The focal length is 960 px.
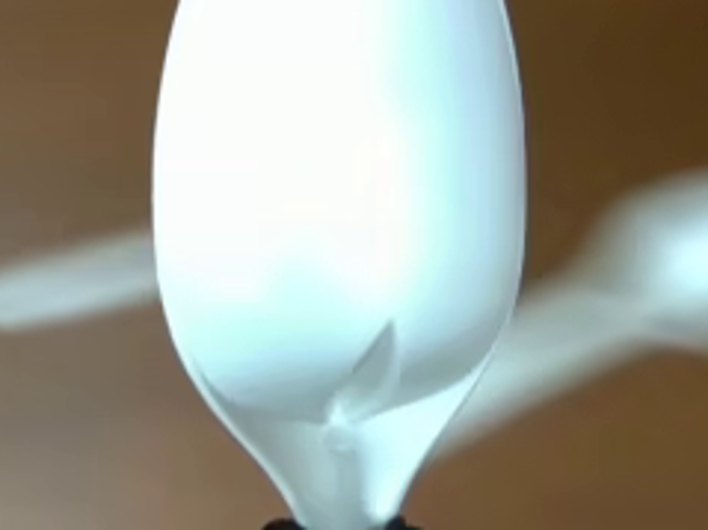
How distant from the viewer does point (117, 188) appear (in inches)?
12.27

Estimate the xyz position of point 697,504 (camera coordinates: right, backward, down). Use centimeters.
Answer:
(9.1, -26.0, 6.4)

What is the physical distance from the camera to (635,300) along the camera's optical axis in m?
0.27

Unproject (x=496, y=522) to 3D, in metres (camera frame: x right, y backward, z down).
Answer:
(0.039, -0.270, 0.071)

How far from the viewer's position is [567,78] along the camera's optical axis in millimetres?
286

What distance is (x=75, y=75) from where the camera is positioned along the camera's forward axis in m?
0.32

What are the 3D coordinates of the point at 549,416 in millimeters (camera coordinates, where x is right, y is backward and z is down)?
(55, -272, 42)

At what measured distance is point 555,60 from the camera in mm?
288

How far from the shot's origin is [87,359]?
0.30 meters

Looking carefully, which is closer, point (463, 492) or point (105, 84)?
point (463, 492)

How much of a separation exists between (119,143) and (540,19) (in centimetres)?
14.0

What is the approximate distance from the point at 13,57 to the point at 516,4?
17.2cm

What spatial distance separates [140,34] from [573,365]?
176 millimetres

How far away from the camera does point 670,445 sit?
0.26 m

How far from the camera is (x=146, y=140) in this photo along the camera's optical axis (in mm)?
312

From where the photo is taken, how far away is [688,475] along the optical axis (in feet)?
0.86

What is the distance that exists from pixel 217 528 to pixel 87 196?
0.373ft

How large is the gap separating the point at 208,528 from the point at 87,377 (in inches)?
2.40

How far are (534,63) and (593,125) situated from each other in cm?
2.6
